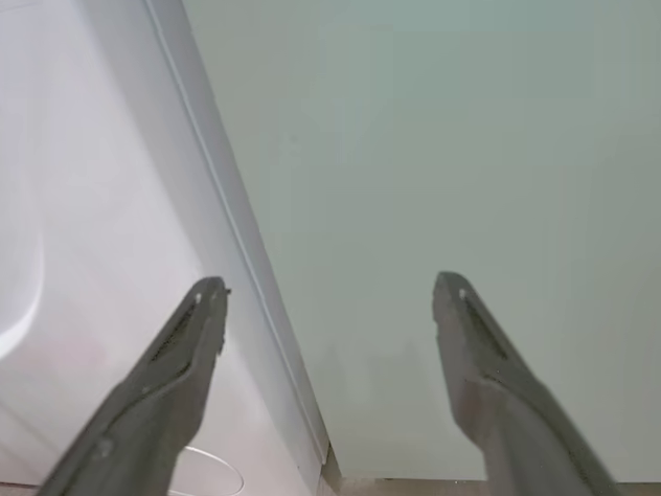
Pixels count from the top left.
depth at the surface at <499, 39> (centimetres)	19.3
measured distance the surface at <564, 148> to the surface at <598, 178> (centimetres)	2.5
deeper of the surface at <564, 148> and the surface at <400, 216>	surface at <400, 216>
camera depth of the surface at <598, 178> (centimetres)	23.0
